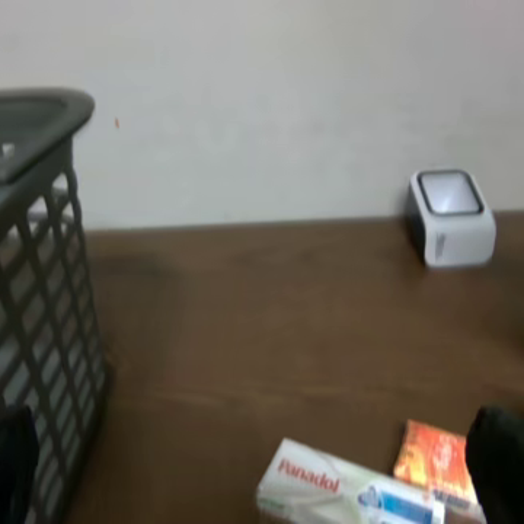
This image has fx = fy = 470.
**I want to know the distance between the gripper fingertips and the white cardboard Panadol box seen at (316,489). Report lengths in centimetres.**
The white cardboard Panadol box is located 28.7 centimetres from the end effector's fingertips.

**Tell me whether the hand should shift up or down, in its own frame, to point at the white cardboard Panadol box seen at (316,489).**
In the tool frame, pointing straight at the white cardboard Panadol box seen at (316,489) requires the gripper to move down.

